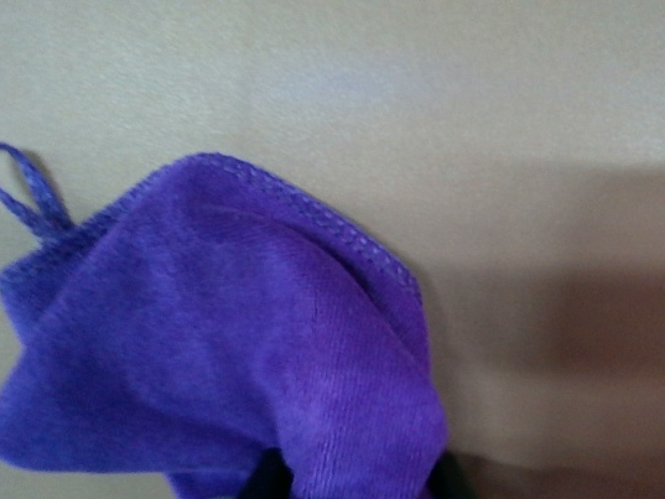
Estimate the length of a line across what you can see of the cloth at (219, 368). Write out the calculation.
Physical span ~ 10.7 cm
Edges: (14, 368), (430, 368)
Apparent span = 430 - 14 = 416 px
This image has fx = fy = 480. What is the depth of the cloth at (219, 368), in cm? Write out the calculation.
Distance from the camera = focal length * physical span / apparent span = 480 * 10.7 / 416 = 12.3 cm
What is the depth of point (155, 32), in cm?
12.7
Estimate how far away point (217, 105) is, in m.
0.130
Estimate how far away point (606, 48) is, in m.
0.124
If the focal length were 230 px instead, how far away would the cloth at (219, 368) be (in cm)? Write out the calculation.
Distance from the camera = focal length * physical span / apparent span = 230 * 10.7 / 416 = 5.9 cm
